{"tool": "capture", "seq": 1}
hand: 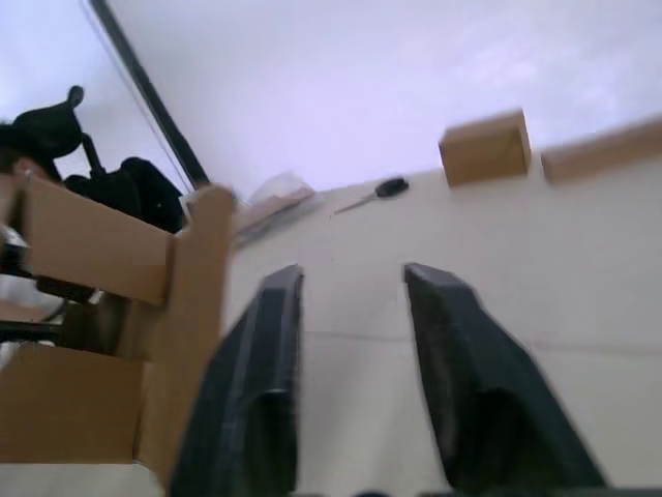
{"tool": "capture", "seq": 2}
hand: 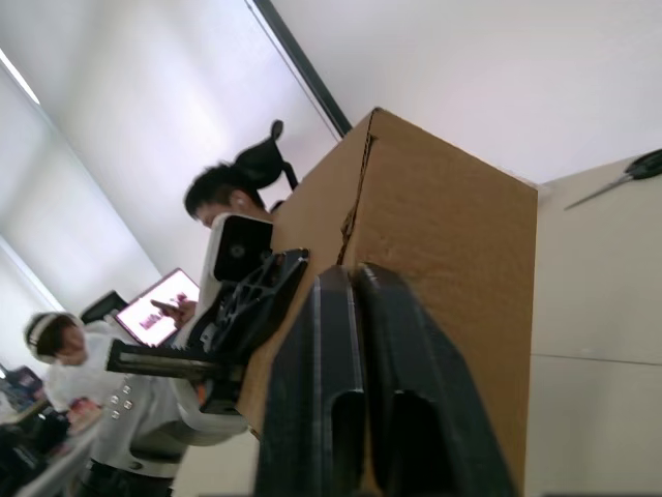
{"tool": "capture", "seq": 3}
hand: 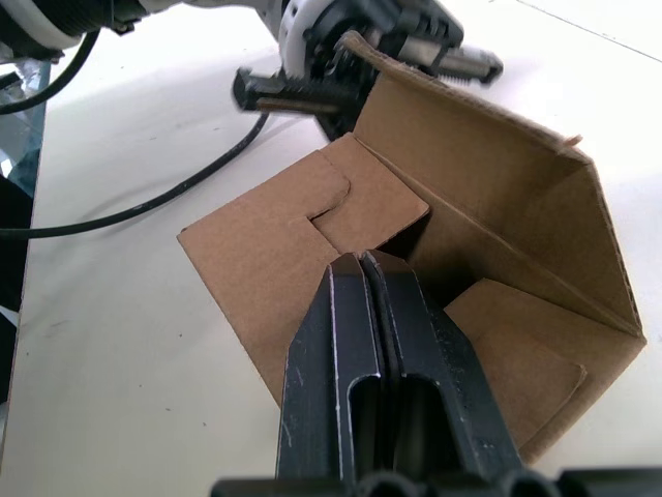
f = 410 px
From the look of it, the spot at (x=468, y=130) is 8.8 centimeters from the camera.
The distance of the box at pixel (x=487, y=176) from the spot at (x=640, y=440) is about 8.6 centimeters.
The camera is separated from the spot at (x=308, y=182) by 12.7 centimeters.
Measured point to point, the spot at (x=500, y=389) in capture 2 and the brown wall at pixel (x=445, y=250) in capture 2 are 4.1 centimeters apart.
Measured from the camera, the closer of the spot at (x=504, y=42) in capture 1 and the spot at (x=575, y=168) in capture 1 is the spot at (x=575, y=168) in capture 1.
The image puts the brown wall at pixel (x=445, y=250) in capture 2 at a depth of 11.8 centimeters.
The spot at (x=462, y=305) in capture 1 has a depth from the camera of 7.5 centimeters.
